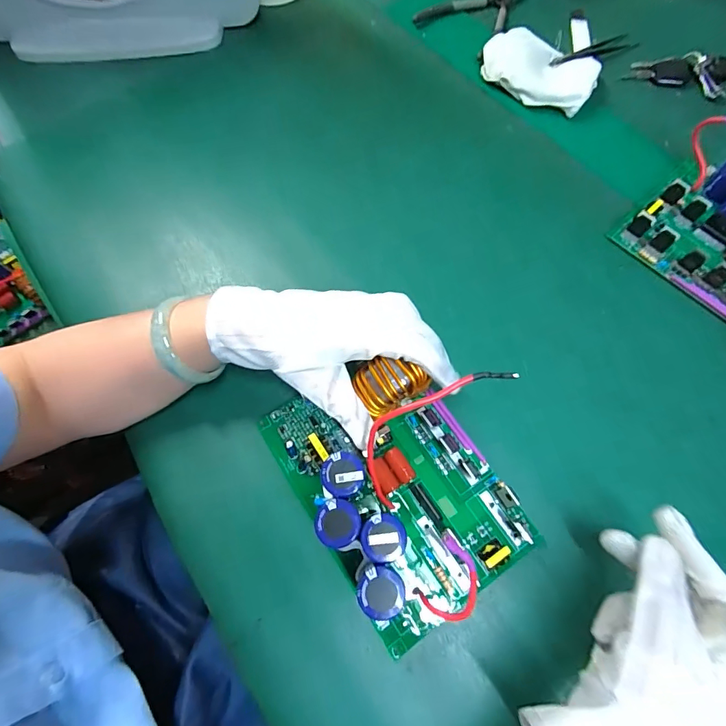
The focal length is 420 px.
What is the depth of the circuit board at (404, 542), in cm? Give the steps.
Edge pixels: (296, 397), (438, 627)
True size ≈ 19.8 cm
Size in the image = sqrt((438 - 296)^2 + (627 - 397)^2) = 270 px
Depth = focal length * true size / size in the image = 420 * 19.8 / 270 = 30.8 cm
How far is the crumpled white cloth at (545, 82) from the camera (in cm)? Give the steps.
Edge pixels: (483, 47), (591, 96)
True size ≈ 13.5 cm
Size in the image = sqrt((591 - 483)^2 + (96 - 47)^2) = 119 px
Depth = focal length * true size / size in the image = 420 * 13.5 / 119 = 47.6 cm
